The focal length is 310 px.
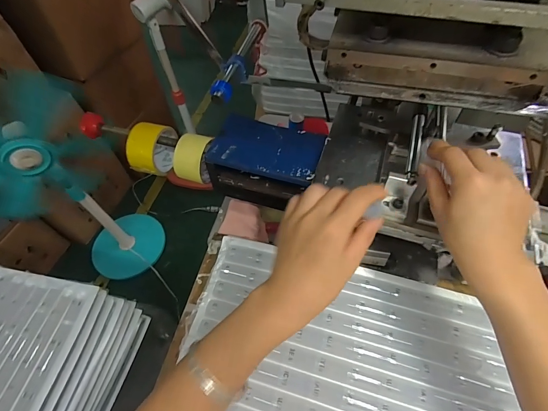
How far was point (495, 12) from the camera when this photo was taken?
18.3 centimetres

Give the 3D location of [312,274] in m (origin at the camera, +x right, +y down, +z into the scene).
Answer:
(0.029, 0.052, 0.236)

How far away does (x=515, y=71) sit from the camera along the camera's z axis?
238 mm

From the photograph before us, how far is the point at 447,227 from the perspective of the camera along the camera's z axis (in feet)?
0.904

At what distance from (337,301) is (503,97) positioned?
11.11 inches

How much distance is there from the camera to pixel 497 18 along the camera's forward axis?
0.184 metres

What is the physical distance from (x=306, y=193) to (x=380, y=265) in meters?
0.219

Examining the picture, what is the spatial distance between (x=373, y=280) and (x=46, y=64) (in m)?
1.111

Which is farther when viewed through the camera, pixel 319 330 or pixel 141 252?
pixel 141 252

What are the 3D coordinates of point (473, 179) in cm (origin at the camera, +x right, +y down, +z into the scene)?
(16.5, -2.2, 25.9)

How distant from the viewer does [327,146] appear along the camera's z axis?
43.6 cm

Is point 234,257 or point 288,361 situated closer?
point 288,361

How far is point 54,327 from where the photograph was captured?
0.532m

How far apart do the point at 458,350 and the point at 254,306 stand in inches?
10.95

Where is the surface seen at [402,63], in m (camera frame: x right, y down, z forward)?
(0.105, -0.116, 0.254)

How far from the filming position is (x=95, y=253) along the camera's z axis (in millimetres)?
1188

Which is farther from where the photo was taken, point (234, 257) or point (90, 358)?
point (90, 358)

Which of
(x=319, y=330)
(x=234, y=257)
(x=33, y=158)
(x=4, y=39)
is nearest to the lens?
(x=319, y=330)

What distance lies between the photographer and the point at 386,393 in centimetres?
35.3

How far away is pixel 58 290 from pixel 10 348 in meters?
0.106

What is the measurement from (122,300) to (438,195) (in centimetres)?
62.3

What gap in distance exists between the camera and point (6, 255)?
1004 mm

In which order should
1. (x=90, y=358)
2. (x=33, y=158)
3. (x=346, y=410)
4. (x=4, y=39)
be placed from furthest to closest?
1. (x=4, y=39)
2. (x=33, y=158)
3. (x=90, y=358)
4. (x=346, y=410)
